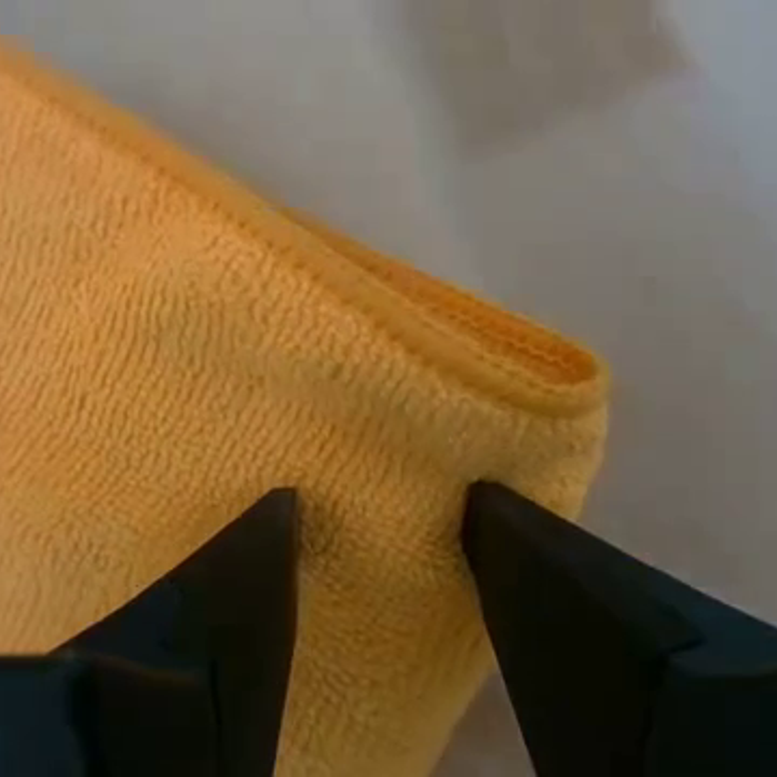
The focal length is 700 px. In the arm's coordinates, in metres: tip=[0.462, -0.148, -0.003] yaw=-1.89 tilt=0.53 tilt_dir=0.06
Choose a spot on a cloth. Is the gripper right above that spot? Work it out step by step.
Cloth: at (31, 346)
Spot straight below the gripper: (381, 518)
Offset right in the picture ~ -0.055 m
Offset up in the picture ~ 0.028 m
Picture right, in the arm's axes = (cos(yaw), sin(yaw)) = (cos(-1.89), sin(-1.89)) = (-0.314, -0.949)
Picture up, in the arm's axes = (-sin(yaw), cos(yaw)) = (0.949, -0.314)
Move = offset right * picture right + offset up * picture up = -0.055 * (-0.314, -0.949) + 0.028 * (0.949, -0.314) = (0.044, 0.043) m
Goal = tip + move = (0.462, -0.148) + (0.044, 0.043) = (0.506, -0.105) m
Length of the move = sqrt(0.044**2 + 0.043**2) = 0.062 m
Lined up (within 0.02 m)? 0.062 >= 0.02, so no
